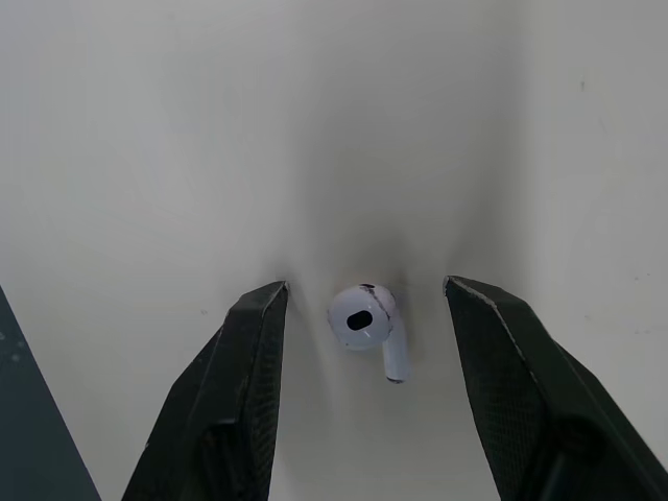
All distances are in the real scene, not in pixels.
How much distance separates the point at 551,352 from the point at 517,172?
4.7cm

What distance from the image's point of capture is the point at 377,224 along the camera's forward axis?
0.100 metres

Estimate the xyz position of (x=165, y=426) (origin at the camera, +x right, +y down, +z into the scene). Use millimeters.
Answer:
(-26, 27, 61)

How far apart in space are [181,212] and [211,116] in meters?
0.024

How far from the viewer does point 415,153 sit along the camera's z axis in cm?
9.5

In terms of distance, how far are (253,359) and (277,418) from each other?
0.076ft

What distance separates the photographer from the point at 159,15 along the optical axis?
8.6 cm

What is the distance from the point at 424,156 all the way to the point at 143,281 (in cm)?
7.7

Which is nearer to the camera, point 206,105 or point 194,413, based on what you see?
point 194,413

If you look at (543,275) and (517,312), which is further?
(543,275)

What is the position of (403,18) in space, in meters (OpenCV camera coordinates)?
(0.014, -0.049, 0.085)

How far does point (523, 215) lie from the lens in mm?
100

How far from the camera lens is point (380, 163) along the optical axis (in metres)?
0.095

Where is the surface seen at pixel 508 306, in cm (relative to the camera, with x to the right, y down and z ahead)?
(3.3, 1.1, 7.6)

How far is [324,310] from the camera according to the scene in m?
0.106

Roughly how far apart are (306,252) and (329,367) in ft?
0.109

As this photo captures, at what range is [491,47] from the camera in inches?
3.45

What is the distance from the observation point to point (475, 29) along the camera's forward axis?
0.283 feet

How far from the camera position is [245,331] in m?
0.073
